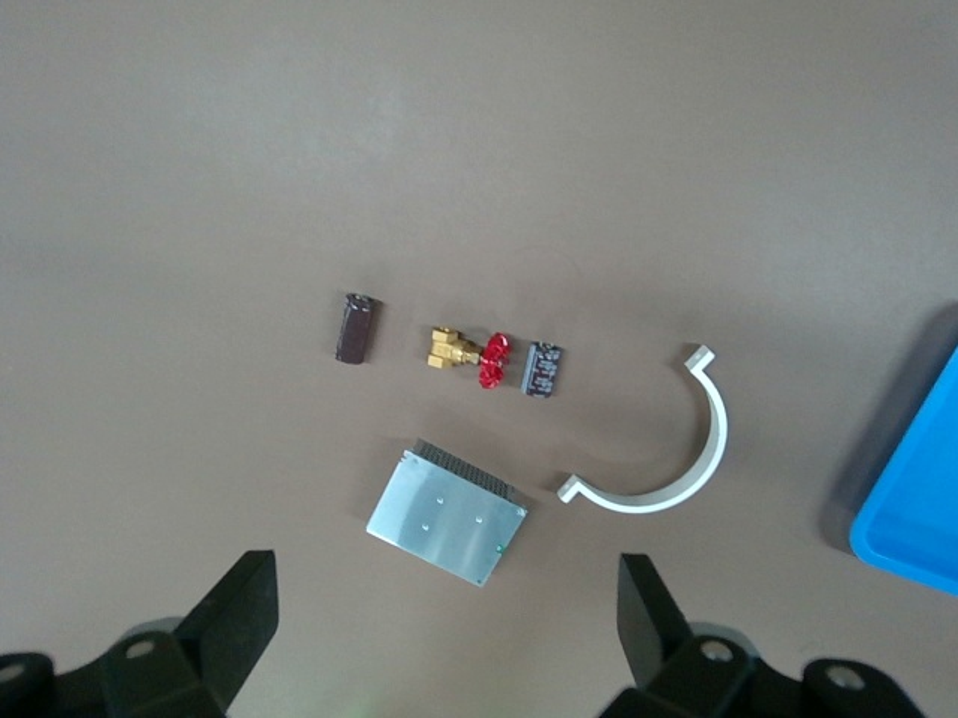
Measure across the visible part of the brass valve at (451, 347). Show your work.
Real size ≈ 4.6 cm
Edges: (431, 347), (481, 347)
Size in the image = 481 - 431 = 50 px
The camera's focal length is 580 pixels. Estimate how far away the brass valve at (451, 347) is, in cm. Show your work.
Distance = focal length * real size / size in the image = 580 * 4.6 / 50 = 53.4 cm
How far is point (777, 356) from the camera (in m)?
0.54
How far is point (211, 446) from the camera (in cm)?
60.0
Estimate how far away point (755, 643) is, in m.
0.61
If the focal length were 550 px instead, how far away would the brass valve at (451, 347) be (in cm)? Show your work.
Distance = focal length * real size / size in the image = 550 * 4.6 / 50 = 50.6 cm
